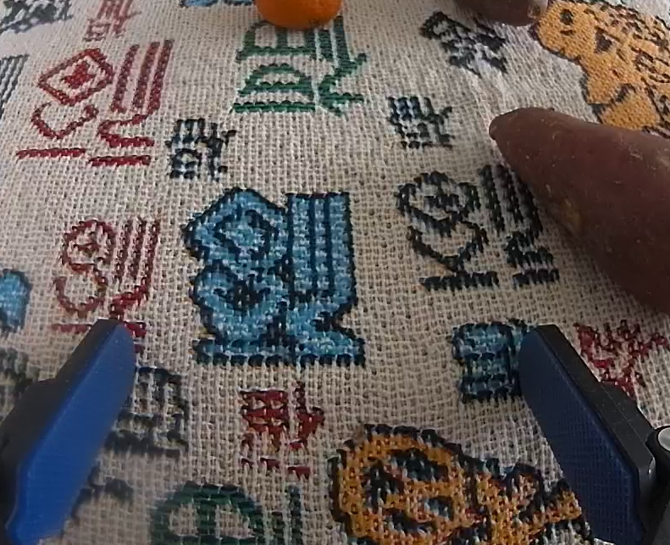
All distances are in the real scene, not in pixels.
distance between the spot at pixel <495, 259> and the spot at pixel <187, 24>	14.4cm
camera range to the spot at pixel <187, 24>	18.1cm
the spot at pixel <545, 397> z distance from camera	10.2cm
depth of the spot at pixel <380, 242>	13.7cm
viewer distance to the spot at pixel <157, 6>	18.9cm
the spot at pixel <490, 404> depth (from camera)	11.7cm
the spot at pixel <495, 259> depth (from camera)	13.5cm
the spot at pixel <347, 372> z distance from camera	12.0cm
